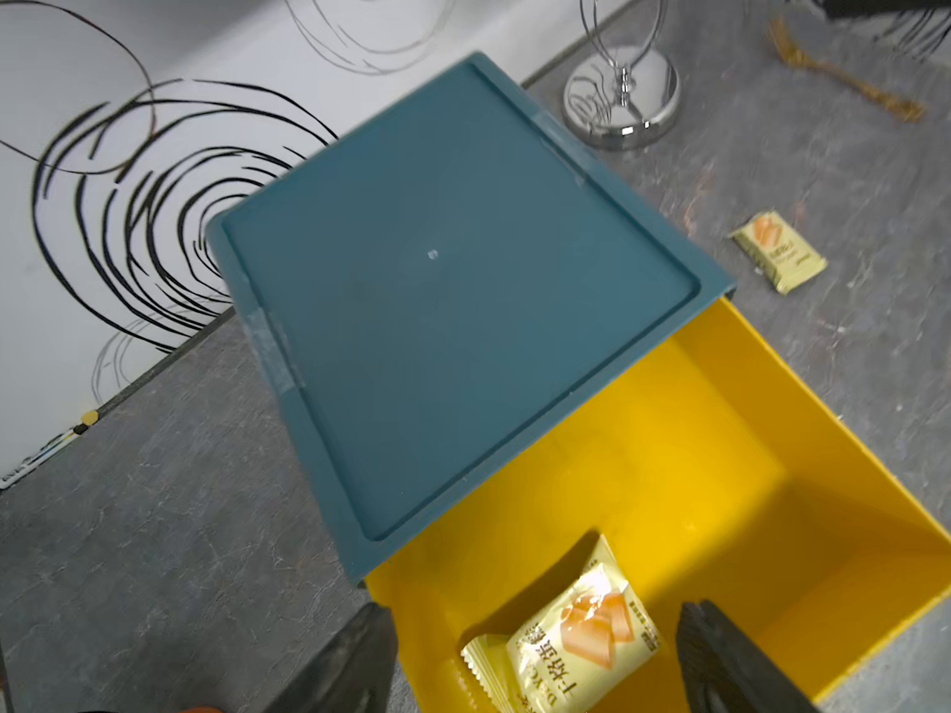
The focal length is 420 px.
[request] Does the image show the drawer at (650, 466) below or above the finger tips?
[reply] above
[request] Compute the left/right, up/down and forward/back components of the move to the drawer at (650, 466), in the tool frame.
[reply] right by 6.3 cm; down by 5.5 cm; forward by 12.4 cm
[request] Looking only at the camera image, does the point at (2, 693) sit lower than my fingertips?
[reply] yes
